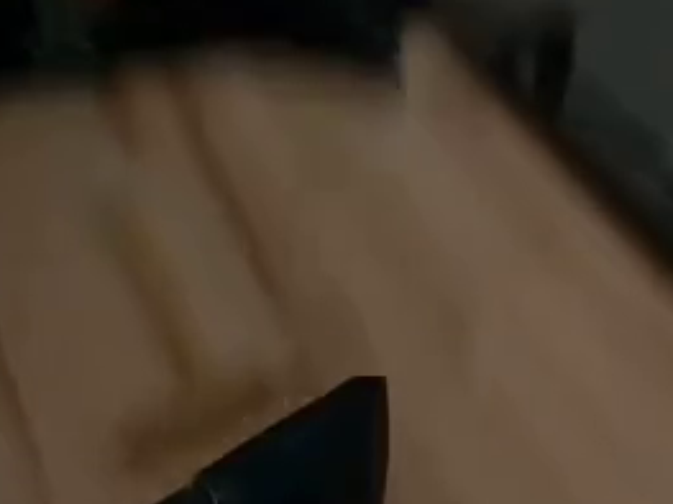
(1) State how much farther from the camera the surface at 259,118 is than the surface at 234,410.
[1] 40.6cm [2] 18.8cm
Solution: 2
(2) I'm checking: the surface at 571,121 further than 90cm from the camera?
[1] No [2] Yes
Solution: 1
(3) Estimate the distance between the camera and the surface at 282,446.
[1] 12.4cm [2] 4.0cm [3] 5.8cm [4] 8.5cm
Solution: 4
